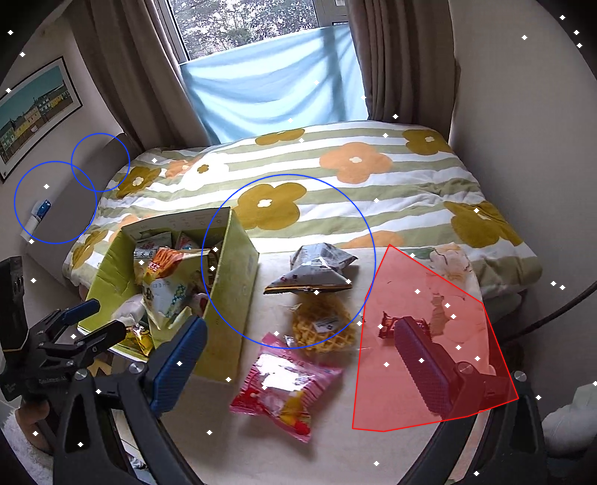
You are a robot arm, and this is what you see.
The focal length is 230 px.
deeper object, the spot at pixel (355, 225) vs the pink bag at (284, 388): The spot at pixel (355, 225)
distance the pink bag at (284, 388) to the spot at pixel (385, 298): 8.0 in
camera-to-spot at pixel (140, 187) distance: 40.6 in
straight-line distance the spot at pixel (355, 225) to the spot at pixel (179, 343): 25.3 in
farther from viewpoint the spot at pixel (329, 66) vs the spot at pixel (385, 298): The spot at pixel (329, 66)
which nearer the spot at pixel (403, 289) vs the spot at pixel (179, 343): The spot at pixel (179, 343)
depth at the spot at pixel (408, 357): 3.7 in
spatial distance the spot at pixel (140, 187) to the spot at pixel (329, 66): 50.9 in
